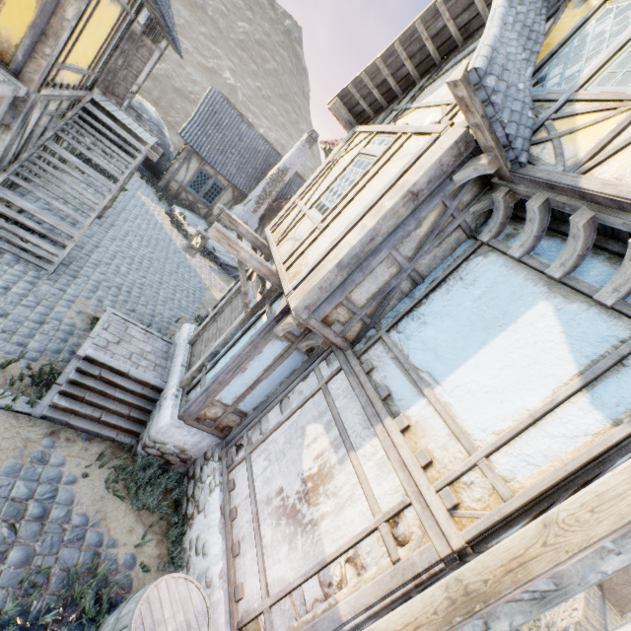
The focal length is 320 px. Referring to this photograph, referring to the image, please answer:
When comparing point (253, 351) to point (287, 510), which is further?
point (253, 351)

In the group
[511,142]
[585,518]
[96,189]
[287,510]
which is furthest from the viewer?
[96,189]

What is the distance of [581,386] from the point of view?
266 centimetres

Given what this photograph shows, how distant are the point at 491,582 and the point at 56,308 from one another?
829 centimetres

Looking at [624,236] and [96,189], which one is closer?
[624,236]

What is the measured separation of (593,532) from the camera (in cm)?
211

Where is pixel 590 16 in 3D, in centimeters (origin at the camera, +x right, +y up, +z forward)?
(341, 372, 392)

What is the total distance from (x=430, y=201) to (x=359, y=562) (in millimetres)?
4086

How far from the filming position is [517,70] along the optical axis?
3504 mm

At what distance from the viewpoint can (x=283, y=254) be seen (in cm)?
574

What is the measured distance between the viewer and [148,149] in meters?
9.59

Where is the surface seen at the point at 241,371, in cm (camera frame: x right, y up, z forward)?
(-124, -93, 525)

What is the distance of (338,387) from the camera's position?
4.59 m

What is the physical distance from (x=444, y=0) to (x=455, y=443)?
682cm

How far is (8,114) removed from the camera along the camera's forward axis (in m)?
6.17

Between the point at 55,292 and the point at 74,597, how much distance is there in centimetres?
576

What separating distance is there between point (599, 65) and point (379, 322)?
3761 millimetres

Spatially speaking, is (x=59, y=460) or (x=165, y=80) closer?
(x=59, y=460)

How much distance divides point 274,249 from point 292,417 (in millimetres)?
3121

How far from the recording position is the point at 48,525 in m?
4.06

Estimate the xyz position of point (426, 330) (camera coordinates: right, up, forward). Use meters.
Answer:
(1.42, -0.20, 4.04)

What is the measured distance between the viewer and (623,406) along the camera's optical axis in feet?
8.04

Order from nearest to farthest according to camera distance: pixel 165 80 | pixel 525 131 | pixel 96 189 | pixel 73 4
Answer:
pixel 525 131, pixel 73 4, pixel 96 189, pixel 165 80
